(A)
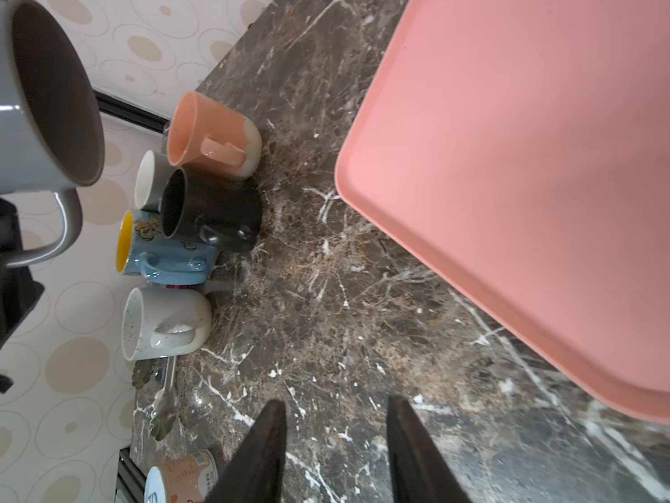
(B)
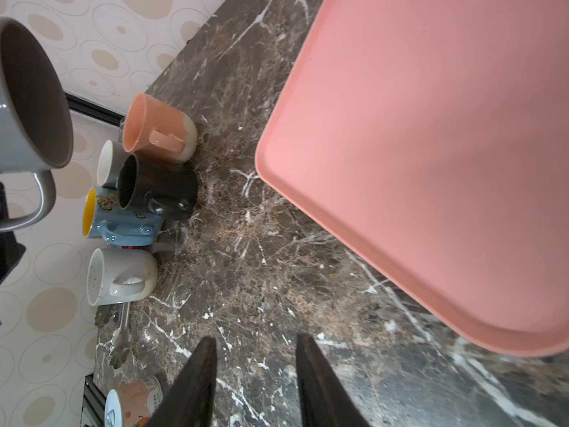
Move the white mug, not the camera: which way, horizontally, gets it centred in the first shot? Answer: right
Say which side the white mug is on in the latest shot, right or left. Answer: left
